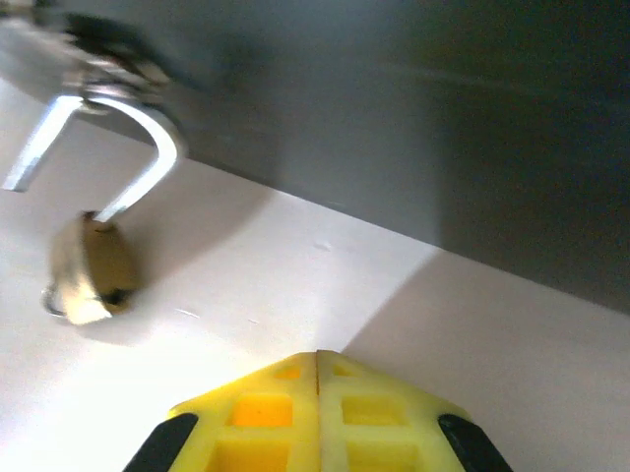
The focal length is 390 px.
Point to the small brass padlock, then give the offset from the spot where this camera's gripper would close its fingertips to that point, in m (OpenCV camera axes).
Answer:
(90, 271), offset (-0.063, -0.024, 0.013)

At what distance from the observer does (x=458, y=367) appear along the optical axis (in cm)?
8.8

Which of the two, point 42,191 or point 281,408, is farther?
point 42,191

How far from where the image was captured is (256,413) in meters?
0.073

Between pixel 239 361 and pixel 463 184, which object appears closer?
pixel 463 184

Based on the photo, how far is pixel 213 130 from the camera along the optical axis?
0.308ft

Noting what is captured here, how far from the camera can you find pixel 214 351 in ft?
0.359

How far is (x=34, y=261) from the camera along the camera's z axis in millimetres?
144

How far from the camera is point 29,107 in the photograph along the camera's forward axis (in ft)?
0.566

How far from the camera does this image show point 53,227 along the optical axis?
0.146 meters

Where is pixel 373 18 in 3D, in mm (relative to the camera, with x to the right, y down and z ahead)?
(7, -24, 42)

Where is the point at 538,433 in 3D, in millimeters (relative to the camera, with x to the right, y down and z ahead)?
(47, 41, 80)

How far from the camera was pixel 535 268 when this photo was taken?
0.082 meters

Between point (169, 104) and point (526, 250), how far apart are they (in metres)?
0.084

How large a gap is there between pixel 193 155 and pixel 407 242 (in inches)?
2.86

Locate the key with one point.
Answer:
(52, 301)

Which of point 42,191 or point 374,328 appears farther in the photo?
point 42,191

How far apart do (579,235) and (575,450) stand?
0.154ft

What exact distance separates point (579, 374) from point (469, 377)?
0.072ft
